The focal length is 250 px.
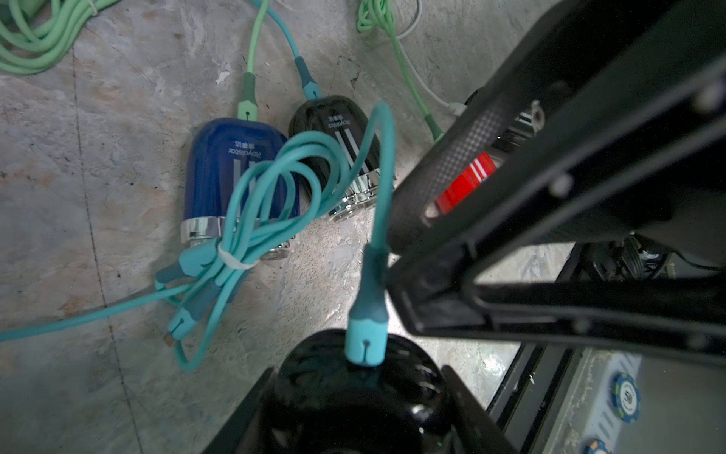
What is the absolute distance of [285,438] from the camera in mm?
65

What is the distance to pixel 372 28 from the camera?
216 mm

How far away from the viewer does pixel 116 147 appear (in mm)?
137

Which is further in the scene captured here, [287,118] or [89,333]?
[287,118]

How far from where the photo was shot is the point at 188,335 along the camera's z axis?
0.13 meters

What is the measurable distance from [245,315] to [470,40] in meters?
0.32

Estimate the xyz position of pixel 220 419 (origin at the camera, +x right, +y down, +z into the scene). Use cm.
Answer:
(-7.1, 9.1, 13.1)

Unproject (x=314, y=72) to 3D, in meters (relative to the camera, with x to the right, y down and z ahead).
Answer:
(-0.033, -0.111, 0.189)

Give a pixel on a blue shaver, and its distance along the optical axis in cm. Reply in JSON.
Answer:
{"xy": [235, 173], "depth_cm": 13.1}

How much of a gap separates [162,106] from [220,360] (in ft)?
0.46

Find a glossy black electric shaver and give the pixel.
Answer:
(333, 404)

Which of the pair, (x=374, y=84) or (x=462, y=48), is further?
(x=462, y=48)

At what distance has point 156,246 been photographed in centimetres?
13.6

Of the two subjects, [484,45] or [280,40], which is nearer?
[280,40]

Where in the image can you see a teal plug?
(365, 341)

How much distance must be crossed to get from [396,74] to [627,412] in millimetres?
354

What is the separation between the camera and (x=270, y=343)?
0.478 feet

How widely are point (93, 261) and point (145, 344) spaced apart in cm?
4.6

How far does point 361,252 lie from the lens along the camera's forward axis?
0.18 metres

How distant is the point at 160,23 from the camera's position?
0.513 feet
